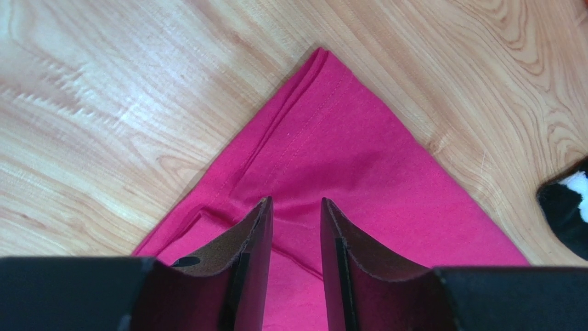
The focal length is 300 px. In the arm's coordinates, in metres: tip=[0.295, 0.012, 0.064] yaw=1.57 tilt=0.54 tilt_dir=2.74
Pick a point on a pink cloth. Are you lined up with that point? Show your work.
Pink cloth: pixel (325, 145)
Going straight down, the gripper lands at: (278, 167)
Offset right in the image ~ 0.031 m
Offset up in the image ~ 0.013 m
Image right, in the arm's axes = (cos(yaw), sin(yaw)) = (cos(1.57), sin(1.57)) = (0.001, 1.000)
Image up, in the arm's axes = (-sin(yaw), cos(yaw)) = (-1.000, 0.001)
Move = offset right * image right + offset up * image up = 0.031 * (0.001, 1.000) + 0.013 * (-1.000, 0.001) = (-0.013, 0.031) m
Goal = tip + move = (0.295, 0.012) + (-0.013, 0.031) = (0.282, 0.043) m
Distance to move = sqrt((-0.013)**2 + 0.031**2) = 0.034 m
Lined up (within 0.02 m)? 0.034 >= 0.02, so no
